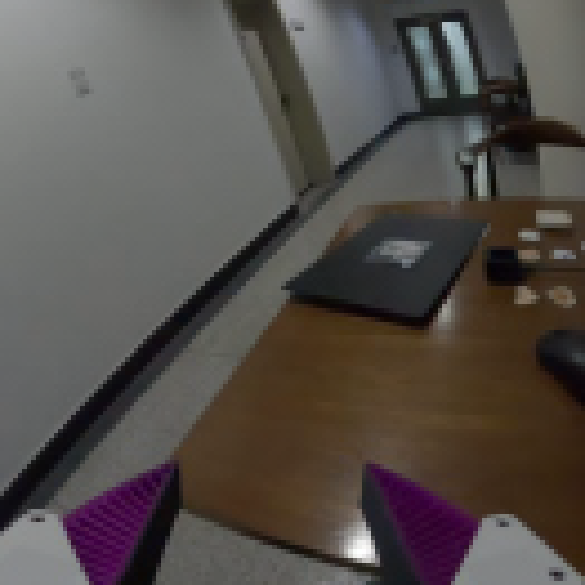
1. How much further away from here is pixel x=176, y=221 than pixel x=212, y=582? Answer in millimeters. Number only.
1254
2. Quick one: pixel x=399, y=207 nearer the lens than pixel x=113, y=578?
Nope.
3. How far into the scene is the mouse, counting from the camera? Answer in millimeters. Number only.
280
